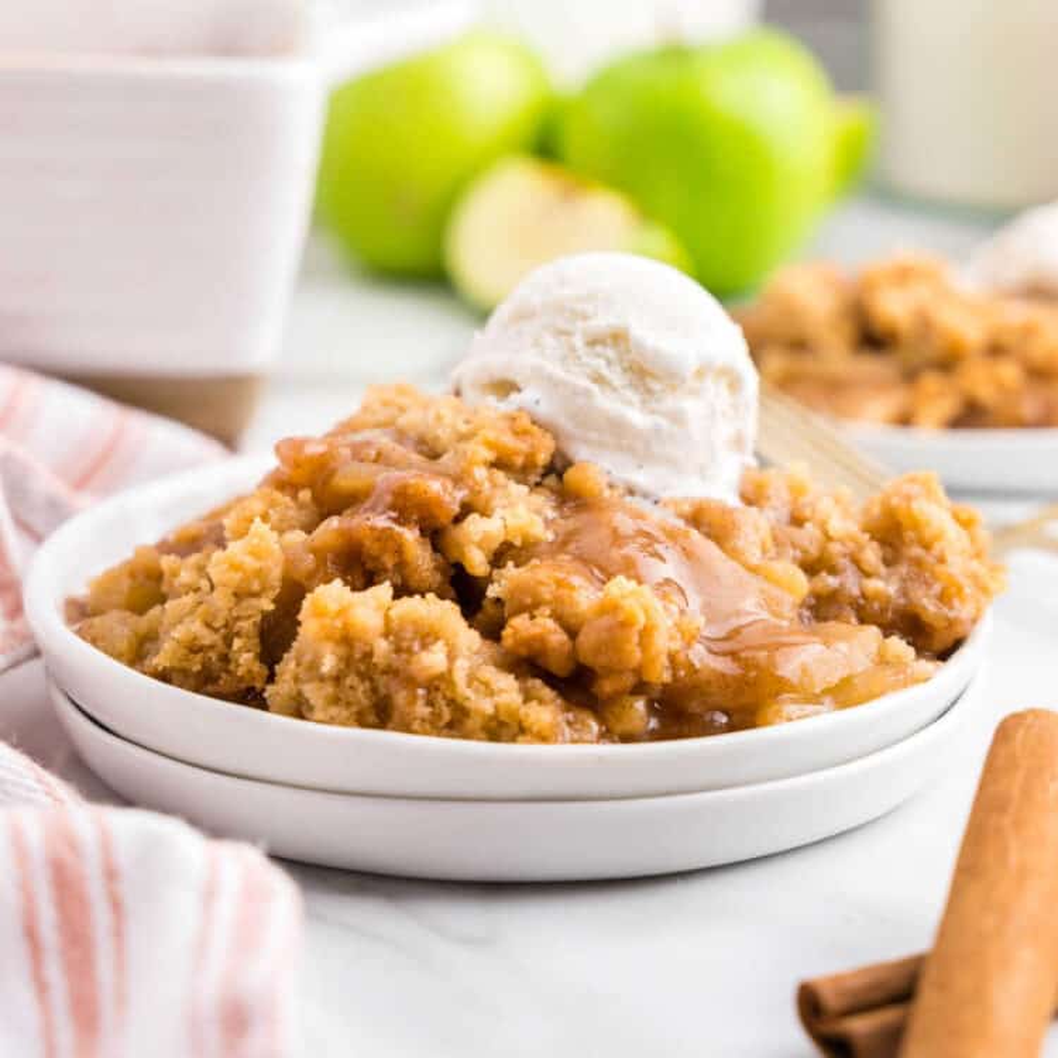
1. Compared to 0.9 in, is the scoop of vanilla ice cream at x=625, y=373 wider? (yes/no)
Yes
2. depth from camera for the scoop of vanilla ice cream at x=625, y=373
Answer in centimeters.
I'd estimate 49.5 cm.
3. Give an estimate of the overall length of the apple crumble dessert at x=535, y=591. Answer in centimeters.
Roughly 15.3 cm.
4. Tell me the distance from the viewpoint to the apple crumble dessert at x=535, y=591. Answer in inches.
The apple crumble dessert at x=535, y=591 sits about 17.4 in away.
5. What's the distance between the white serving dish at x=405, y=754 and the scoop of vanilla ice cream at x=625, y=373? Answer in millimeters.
Straight line: 105 mm.
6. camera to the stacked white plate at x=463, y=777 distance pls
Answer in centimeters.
About 42.2 cm.
